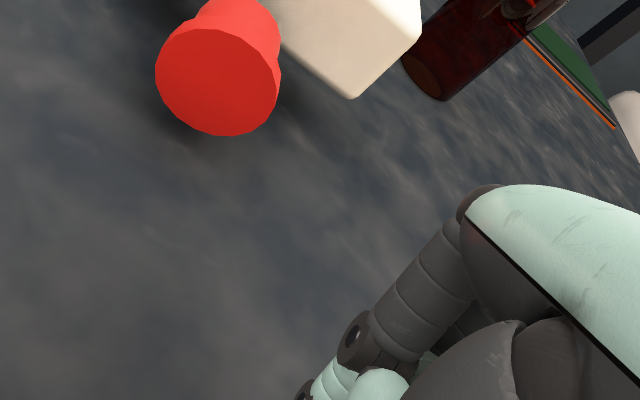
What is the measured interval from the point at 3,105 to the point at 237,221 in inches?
4.12

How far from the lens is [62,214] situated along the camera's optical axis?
0.202 metres

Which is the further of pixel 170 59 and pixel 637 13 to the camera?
pixel 637 13

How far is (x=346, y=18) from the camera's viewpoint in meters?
0.278

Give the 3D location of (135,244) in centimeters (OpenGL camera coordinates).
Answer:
(-7.1, -1.7, -21.6)

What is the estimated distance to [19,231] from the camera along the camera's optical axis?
18.8 cm

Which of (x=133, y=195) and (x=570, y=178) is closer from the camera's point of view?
(x=133, y=195)

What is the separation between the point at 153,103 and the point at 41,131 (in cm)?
6.0

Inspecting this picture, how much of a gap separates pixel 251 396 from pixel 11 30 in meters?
0.179

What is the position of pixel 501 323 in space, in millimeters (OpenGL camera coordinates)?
(26, -18, -81)

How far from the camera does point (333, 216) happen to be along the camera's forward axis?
1.017 ft

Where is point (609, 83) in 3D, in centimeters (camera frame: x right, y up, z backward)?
(209.1, 84.1, -403.7)

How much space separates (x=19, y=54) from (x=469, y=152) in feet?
1.213

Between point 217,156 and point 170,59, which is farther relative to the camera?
point 217,156

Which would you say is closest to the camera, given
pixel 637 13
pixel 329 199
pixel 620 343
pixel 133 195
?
pixel 620 343

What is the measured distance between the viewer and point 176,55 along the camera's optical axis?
0.228 m

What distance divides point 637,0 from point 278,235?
2.630 metres

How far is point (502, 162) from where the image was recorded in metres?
0.538

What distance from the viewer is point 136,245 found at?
0.216m

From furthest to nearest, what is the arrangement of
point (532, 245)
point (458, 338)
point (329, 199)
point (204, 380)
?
point (329, 199) → point (204, 380) → point (458, 338) → point (532, 245)

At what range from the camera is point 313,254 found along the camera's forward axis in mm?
281

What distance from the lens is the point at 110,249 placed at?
0.207 metres
